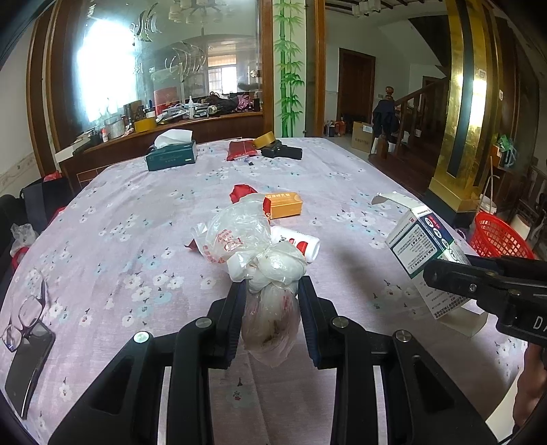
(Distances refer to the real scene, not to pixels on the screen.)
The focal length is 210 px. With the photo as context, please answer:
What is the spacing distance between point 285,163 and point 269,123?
49.6 centimetres

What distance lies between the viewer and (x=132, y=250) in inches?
10.37

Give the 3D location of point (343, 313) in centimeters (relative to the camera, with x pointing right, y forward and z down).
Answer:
(7.1, 18.9, 8.5)

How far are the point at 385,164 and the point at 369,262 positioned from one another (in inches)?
116.02

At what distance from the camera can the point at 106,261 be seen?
0.797ft

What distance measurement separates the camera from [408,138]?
2.56 m

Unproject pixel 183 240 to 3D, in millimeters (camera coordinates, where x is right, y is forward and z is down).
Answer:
(-127, 283, 19)

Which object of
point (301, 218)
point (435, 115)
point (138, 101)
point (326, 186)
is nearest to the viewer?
point (301, 218)

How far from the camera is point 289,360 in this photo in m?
0.15

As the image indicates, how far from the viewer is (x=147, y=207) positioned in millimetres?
361

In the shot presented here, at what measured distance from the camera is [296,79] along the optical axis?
2.937 feet

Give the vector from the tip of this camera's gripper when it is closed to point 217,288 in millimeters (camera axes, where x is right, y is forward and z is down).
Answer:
(-60, 89, 31)

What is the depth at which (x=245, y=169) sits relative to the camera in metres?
0.49

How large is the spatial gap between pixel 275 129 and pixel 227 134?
310mm

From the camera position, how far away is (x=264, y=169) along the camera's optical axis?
1.602 ft

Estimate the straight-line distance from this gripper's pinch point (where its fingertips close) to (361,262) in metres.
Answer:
0.16

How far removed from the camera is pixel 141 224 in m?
0.32

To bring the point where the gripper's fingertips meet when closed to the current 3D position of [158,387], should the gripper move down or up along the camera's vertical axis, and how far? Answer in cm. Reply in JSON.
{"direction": "down", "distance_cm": 2.3}

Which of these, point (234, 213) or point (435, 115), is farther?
point (435, 115)

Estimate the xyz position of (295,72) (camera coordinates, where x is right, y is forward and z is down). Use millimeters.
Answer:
(122, 870, -801)

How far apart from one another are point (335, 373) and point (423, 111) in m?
3.76

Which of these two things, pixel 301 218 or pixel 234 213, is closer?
pixel 234 213

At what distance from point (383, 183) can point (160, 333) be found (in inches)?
19.47

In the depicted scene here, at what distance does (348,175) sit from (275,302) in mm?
432

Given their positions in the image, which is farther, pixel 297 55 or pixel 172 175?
pixel 297 55

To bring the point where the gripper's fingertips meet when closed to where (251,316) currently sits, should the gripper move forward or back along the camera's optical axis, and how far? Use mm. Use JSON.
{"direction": "back", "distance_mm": 24}

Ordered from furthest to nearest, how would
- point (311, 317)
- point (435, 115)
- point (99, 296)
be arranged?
point (435, 115), point (99, 296), point (311, 317)
